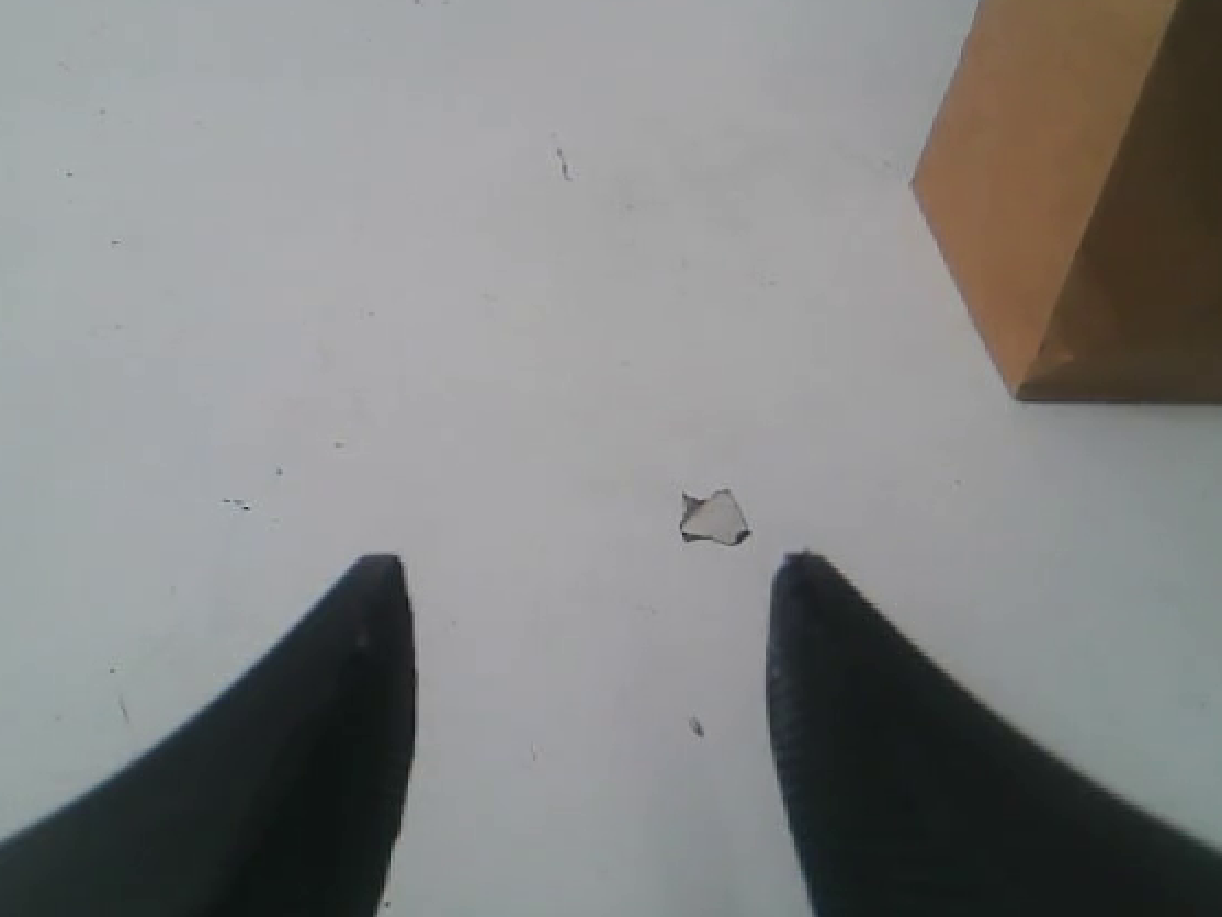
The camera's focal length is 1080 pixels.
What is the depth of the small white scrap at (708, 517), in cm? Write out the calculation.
Actual span ≈ 2.0 cm
Edge pixels: (681, 517), (744, 517)
Span in the image = 744 − 681 = 63 px
Distance from the camera = focal length × actual span ÷ span in the image = 1080 × 2.0 ÷ 63 = 34.3 cm
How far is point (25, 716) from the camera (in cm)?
27.6
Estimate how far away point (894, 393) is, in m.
0.392
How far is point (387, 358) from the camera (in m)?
0.396
